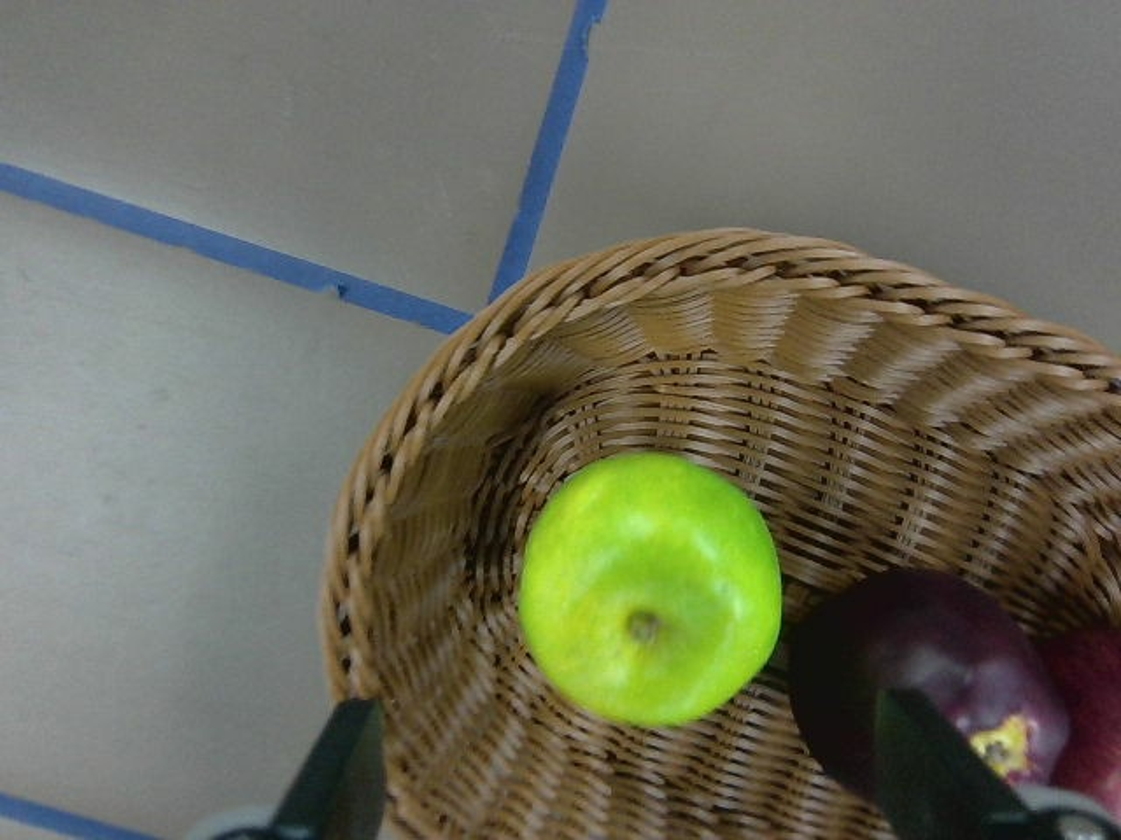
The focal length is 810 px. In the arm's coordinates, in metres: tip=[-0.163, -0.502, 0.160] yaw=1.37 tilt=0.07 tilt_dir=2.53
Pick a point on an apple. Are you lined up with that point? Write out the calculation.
Apple: at (652, 581)
Where the gripper would land: (600, 613)
Gap right in the picture ≈ 0.014 m
Gap up in the picture ≈ 0.009 m
Picture right, in the arm's axes = (cos(yaw), sin(yaw)) = (cos(1.37), sin(1.37)) = (0.199, 0.980)
Picture up, in the arm's axes = (-sin(yaw), cos(yaw)) = (-0.980, 0.199)
Move = gap right × picture right + gap up × picture up = 0.014 × (0.199, 0.980) + 0.009 × (-0.980, 0.199) = (-0.006, 0.016) m
Target = tip + move = (-0.163, -0.502) + (-0.006, 0.016) = (-0.169, -0.486) m
Length of the move = √((-0.006)² + 0.016²) = 0.017 m
Lined up (within 0.02 m)? 0.017 < 0.02, so yes
